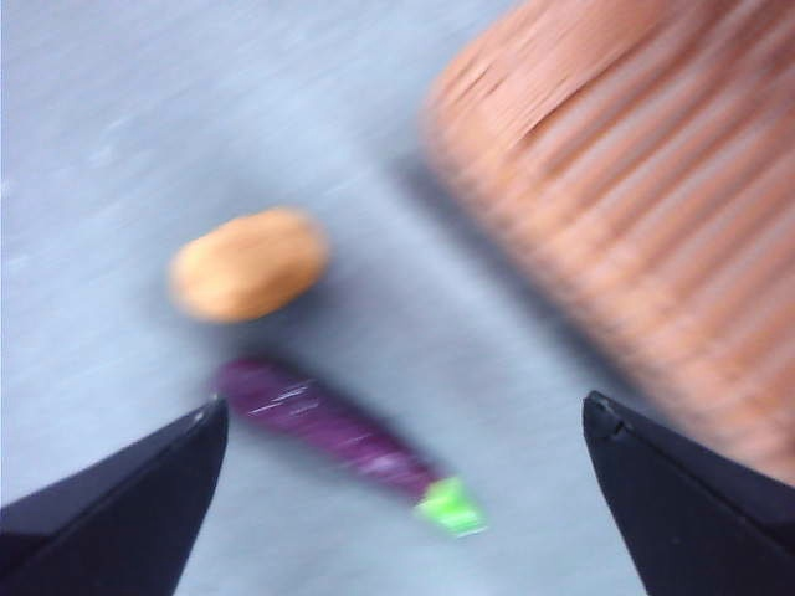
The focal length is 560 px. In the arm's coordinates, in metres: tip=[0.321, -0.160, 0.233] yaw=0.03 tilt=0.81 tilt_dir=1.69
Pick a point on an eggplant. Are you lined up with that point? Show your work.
Eggplant: pixel (282, 400)
Going straight down, the gripper lands at: (441, 501)
Gap right in the picture ≈ -0.086 m
Gap up in the picture ≈ 0.054 m
Picture right, in the arm's axes = (cos(yaw), sin(yaw)) = (cos(0.03), sin(0.03)) = (1.000, 0.030)
Picture up, in the arm's axes = (-sin(yaw), cos(yaw)) = (-0.030, 1.000)
Move = gap right × picture right + gap up × picture up = -0.086 × (1.000, 0.030) + 0.054 × (-0.030, 1.000) = (-0.088, 0.051) m
Goal = tip + move = (0.321, -0.160) + (-0.088, 0.051) = (0.233, -0.109) m
Length of the move = √((-0.088)² + 0.051²) = 0.102 m
Lined up (within 0.02 m)? 0.102 ≥ 0.02, so no
